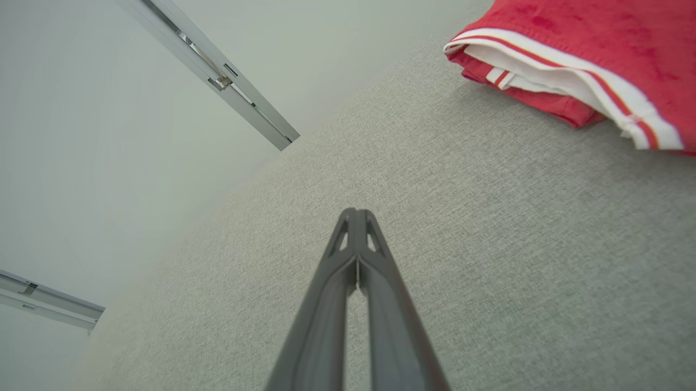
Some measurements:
Q: Camera-to-spot at (275, 178) range? Report lengths in cm.
A: 37.9cm.
Q: How far away from the viewer does the spot at (453, 338) sit? Report lengths in cm.
A: 13.5cm.
Q: For this image, determine the depth of the spot at (211, 126). Report lengths in cm.
A: 68.5cm.
Q: what depth is the spot at (58, 307) at
Report lengths in cm.
A: 87.7cm.
Q: Is the spot at (113, 214) at a shallower depth than the spot at (179, 82)? True or false?
A: False.
Q: What's the camera depth reading for the spot at (79, 271)? Report lengths in cm.
A: 86.0cm.
